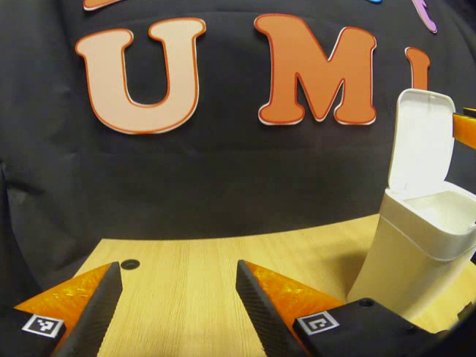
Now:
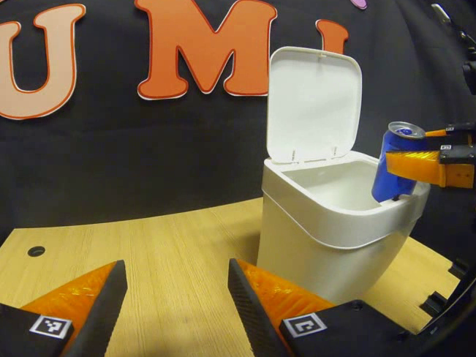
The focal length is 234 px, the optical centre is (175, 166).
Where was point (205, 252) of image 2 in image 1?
[302, 271]
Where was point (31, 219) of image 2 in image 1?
[124, 231]
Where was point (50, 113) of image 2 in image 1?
[167, 129]
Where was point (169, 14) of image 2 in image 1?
[287, 39]
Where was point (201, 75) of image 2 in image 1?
[316, 102]
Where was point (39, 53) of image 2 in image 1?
[156, 66]
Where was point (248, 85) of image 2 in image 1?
[355, 114]
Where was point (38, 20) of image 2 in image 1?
[154, 32]
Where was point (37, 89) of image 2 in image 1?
[154, 104]
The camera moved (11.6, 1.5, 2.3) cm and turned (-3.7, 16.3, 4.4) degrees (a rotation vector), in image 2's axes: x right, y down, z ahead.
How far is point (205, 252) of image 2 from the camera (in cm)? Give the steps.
Same point in image 1: (302, 271)
Lens distortion: too large to triangulate
Depth by eye ~ 52.5 cm
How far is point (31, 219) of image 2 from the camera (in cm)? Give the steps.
Same point in image 1: (124, 231)
Lens distortion: too large to triangulate
Depth by eye ~ 58.4 cm
